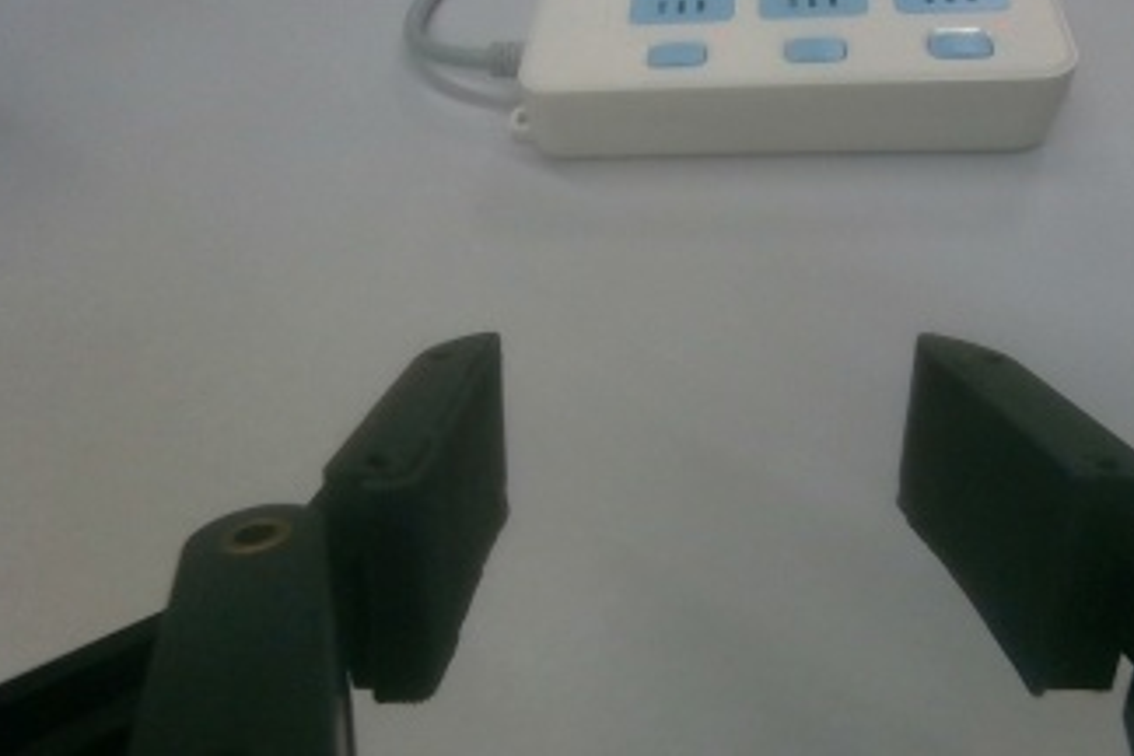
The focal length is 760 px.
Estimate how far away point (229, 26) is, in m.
0.32
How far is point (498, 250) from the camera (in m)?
0.24
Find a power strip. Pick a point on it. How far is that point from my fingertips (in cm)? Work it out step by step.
Where the fingertips would meet: at (698, 394), depth ≈ 11.2 cm
Power strip: at (880, 50), depth ≈ 22.5 cm
Ahead = object depth - fingertip depth = 22.5 - 11.2 = 11.3 cm
Right of the fingertips ≈ 6.3 cm
Down from the fingertips ≈ -9.4 cm
Total distance = sqrt(ahead^2 + right^2 + down^2) = sqrt(11.3^2 + 6.3^2 + (-9.4)^2) = 16.0 cm
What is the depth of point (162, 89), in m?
0.30
